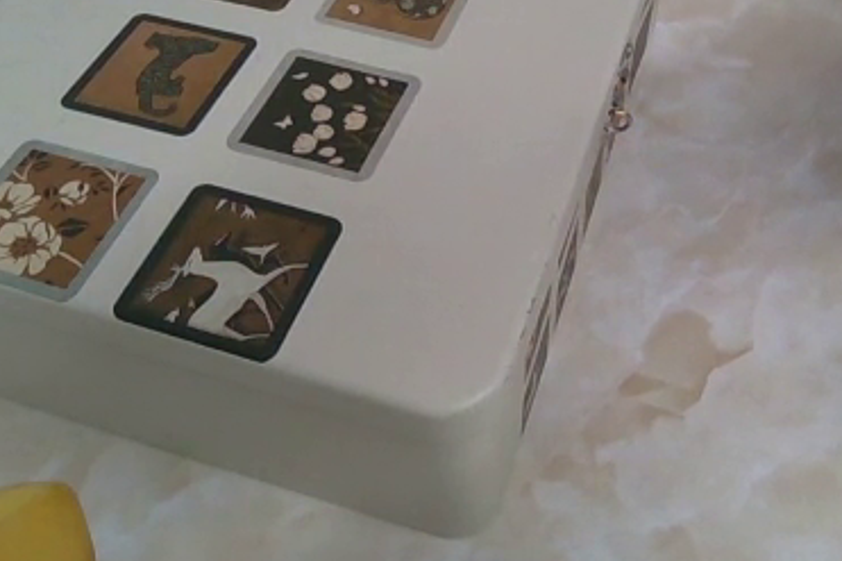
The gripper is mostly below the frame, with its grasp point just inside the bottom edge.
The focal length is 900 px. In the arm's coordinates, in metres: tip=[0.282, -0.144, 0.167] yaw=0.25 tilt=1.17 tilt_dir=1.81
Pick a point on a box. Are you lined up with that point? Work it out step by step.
Box: at (239, 194)
Spot straight below the gripper: below the image
Gap right in the image ≈ -0.069 m
Gap up in the image ≈ 0.107 m
Image right, in the arm's axes = (cos(yaw), sin(yaw)) = (cos(0.25), sin(0.25)) = (0.969, 0.247)
Image up, in the arm's axes = (-sin(yaw), cos(yaw)) = (-0.247, 0.969)
Move = gap right * image right + gap up * image up = -0.069 * (0.969, 0.247) + 0.107 * (-0.247, 0.969) = (-0.093, 0.087) m
Goal = tip + move = (0.282, -0.144) + (-0.093, 0.087) = (0.189, -0.057) m
Length of the move = sqrt((-0.093)^2 + 0.087^2) = 0.127 m
Lined up (within 0.02 m)? 0.127 >= 0.02, so no
